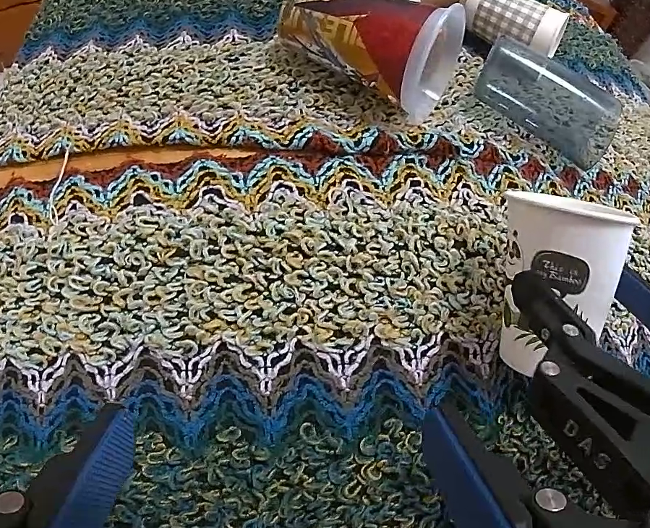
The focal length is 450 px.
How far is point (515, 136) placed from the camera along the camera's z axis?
12.35 inches

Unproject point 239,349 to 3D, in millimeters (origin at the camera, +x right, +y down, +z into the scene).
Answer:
(-42, 43, 217)

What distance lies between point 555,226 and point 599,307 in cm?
4.7

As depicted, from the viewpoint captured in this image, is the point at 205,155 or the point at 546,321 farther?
the point at 205,155

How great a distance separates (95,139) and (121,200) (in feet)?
0.181

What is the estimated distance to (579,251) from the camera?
175 mm

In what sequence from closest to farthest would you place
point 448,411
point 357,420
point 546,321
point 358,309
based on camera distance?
point 448,411, point 546,321, point 357,420, point 358,309

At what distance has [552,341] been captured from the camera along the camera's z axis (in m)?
0.152

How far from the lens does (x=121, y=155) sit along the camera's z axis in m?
0.261

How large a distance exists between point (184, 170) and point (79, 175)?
2.76 inches

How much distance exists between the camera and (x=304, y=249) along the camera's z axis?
24.2 centimetres

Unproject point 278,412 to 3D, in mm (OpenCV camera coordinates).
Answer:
(-22, 72, 207)

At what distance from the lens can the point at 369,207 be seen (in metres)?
0.263

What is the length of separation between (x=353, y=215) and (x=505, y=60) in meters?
0.167

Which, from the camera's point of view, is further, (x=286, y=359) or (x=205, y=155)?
(x=205, y=155)

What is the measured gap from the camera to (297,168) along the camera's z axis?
267 millimetres

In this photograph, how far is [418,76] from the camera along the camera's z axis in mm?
241
